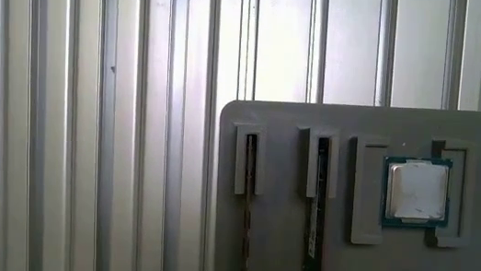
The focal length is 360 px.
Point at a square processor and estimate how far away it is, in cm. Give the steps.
Position in the image: (416, 182)
Edge pixels: (414, 226), (418, 158)
Size in pixels = sqrt((418 - 414)**2 + (226 - 158)**2) = 68 px
True size ~ 3.7 cm
Depth = focal length * true size / size in pixels = 360 * 3.7 / 68 = 19.6 cm
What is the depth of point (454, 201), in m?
0.194
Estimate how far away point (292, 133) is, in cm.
20.1
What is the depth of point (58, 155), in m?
0.208
